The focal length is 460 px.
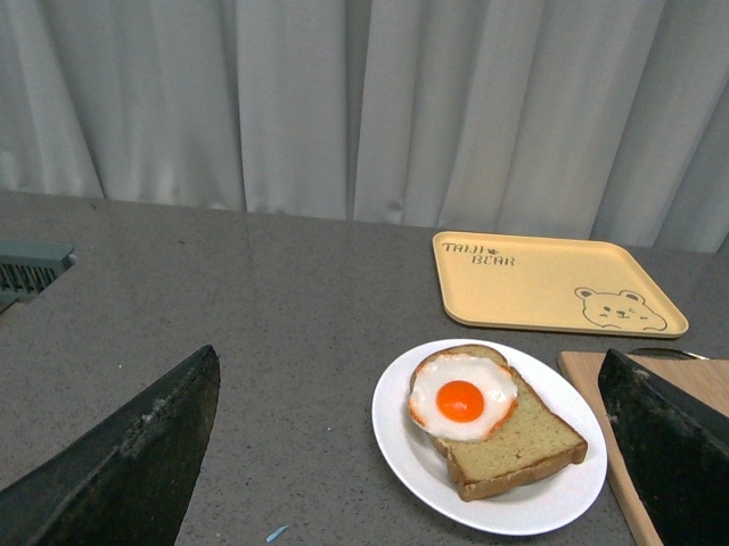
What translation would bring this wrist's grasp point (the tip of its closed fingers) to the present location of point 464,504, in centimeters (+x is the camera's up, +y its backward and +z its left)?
(-14.8, -23.3, -6.4)

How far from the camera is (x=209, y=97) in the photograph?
681 mm

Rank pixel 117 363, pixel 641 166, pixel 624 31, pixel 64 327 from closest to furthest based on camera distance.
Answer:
pixel 117 363
pixel 64 327
pixel 624 31
pixel 641 166

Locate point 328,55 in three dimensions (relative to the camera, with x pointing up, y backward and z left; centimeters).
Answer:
(31.4, -63.0, 4.9)

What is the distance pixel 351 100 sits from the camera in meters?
0.680

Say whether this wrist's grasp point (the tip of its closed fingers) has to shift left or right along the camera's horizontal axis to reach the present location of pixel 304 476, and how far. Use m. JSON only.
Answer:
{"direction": "left", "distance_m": 0.059}

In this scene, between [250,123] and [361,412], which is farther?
[250,123]

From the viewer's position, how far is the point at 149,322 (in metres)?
0.526

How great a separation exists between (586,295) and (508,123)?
0.266 meters

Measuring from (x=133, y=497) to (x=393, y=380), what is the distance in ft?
1.200

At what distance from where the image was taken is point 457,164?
0.688 meters

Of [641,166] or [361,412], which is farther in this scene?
[641,166]

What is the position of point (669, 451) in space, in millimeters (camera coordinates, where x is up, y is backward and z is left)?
(-30, -78, -53)

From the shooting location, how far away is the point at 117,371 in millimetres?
459

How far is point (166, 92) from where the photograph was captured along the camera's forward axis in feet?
2.198

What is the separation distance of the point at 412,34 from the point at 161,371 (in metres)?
0.519

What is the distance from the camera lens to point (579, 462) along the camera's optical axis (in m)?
0.371

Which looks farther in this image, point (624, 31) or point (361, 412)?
point (624, 31)

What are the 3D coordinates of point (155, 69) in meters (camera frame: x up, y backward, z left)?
(0.311, -0.667, 0.309)

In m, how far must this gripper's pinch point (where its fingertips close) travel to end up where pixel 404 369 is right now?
0.343

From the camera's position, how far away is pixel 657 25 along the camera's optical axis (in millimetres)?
584

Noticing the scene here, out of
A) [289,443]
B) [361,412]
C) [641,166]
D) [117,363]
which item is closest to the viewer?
[289,443]

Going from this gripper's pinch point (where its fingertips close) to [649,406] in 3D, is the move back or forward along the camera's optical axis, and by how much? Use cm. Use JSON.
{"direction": "back", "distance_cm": 1.9}

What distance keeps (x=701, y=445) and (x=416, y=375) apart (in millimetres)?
341

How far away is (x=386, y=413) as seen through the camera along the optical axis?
1.295ft

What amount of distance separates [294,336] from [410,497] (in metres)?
0.225

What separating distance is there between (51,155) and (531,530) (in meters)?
0.862
